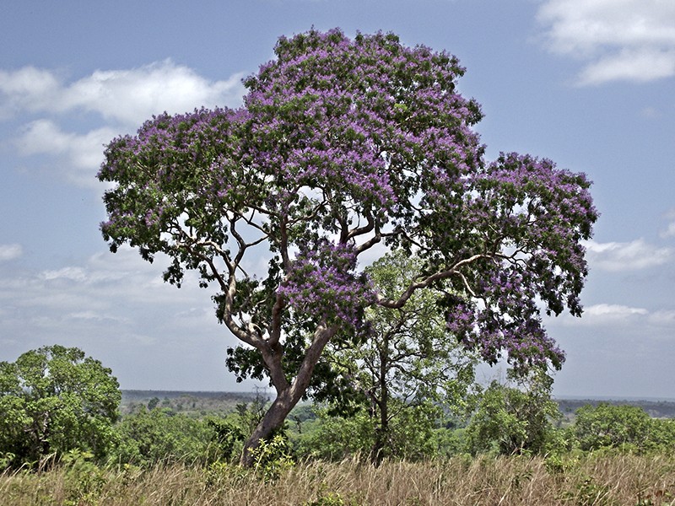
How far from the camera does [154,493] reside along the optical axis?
9414 mm

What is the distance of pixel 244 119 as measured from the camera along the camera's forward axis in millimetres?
15758

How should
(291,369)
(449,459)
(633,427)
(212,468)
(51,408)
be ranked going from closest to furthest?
(212,468)
(449,459)
(291,369)
(51,408)
(633,427)

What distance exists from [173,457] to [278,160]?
22.0ft

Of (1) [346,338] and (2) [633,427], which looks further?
(2) [633,427]

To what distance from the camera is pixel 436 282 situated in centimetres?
1861

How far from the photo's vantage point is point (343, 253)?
15.3 meters

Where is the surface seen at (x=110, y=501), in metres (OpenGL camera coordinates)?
(-3.07, -3.35, -9.12)

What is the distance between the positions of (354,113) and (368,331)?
501 centimetres

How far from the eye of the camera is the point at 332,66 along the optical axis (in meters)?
16.9

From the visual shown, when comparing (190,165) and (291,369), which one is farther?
(291,369)

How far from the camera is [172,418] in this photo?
185 ft

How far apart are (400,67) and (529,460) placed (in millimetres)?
9870

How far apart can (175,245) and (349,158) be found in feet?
18.5

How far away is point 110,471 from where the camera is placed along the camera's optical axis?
35.1 feet

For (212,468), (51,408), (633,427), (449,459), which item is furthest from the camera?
(633,427)

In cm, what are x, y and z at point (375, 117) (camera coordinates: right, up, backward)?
(87, 313, -1567)

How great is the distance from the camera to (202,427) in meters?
56.2

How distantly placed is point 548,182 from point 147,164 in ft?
31.5

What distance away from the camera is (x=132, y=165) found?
652 inches

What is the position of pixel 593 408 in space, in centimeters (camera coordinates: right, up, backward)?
(1812, -1102, -4791)

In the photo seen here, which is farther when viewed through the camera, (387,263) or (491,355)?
(387,263)

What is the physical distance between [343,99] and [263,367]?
330 inches
